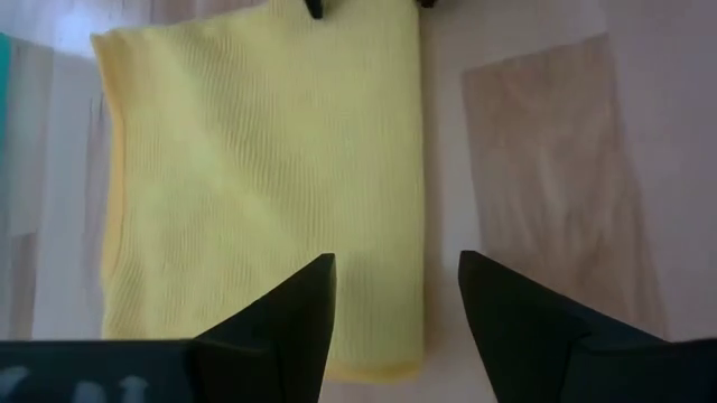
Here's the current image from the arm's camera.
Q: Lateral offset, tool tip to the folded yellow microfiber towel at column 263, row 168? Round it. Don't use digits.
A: Two inches left.
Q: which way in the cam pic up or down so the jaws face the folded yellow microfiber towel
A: Up.
